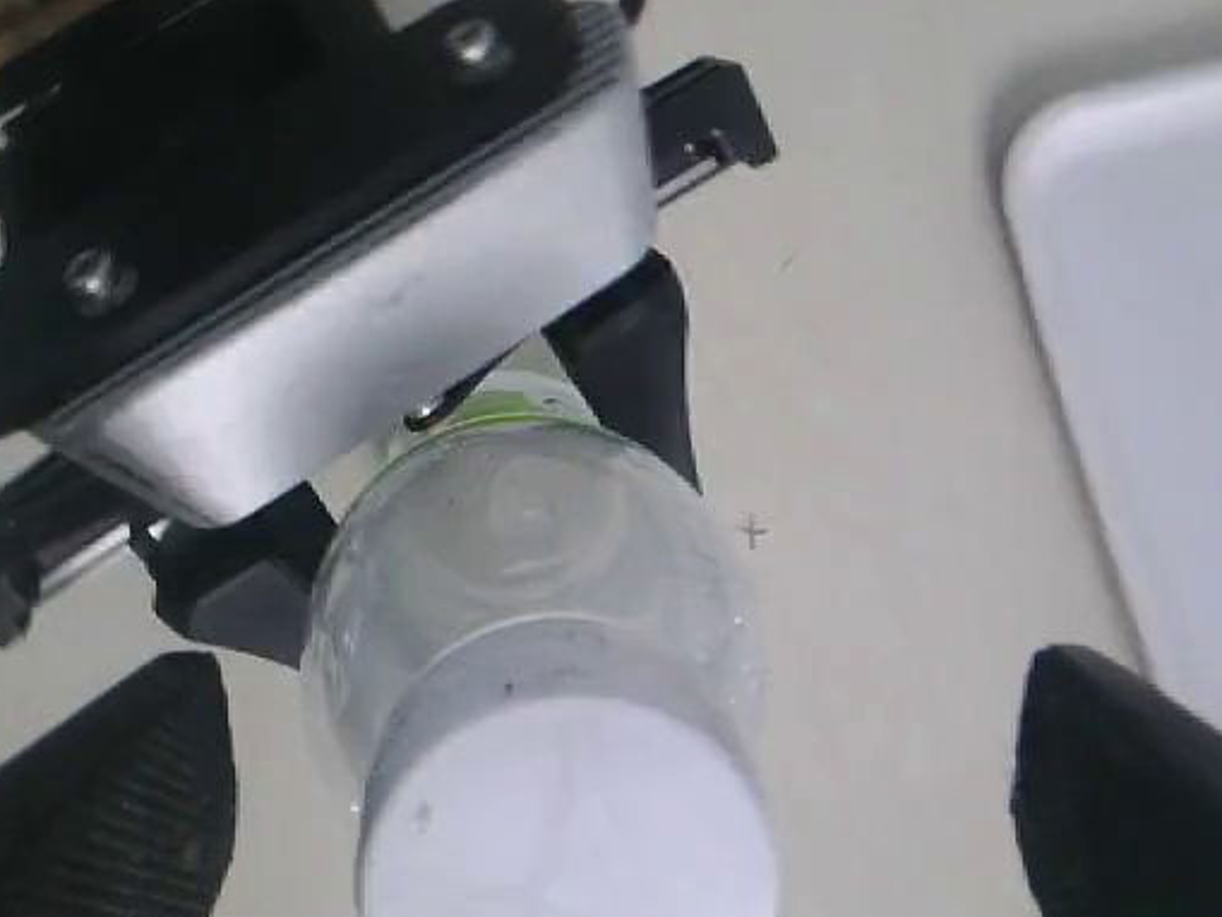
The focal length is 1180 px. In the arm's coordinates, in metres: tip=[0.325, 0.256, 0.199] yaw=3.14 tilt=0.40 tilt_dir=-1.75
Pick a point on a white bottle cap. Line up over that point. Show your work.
White bottle cap: at (567, 867)
Spot straight below the gripper: (632, 740)
Error right in the image ≈ -0.007 m
Error up in the image ≈ -0.009 m
Image right, in the arm's axes = (cos(yaw), sin(yaw)) = (cos(3.14), sin(3.14)) = (-1.000, 0.002)
Image up, in the arm's axes = (-sin(yaw), cos(yaw)) = (-0.002, -1.000)
Move = error right * image right + error up * image up = -0.007 * (-1.000, 0.002) + (-0.009) * (-0.002, -1.000) = (0.007, 0.009) m
Target = tip + move = (0.325, 0.256) + (0.007, 0.009) = (0.332, 0.265) m
Length of the move = sqrt(0.007^2 + 0.009^2) = 0.011 m
Lined up to begin with (within 0.02 m)? 0.011 < 0.02, so yes
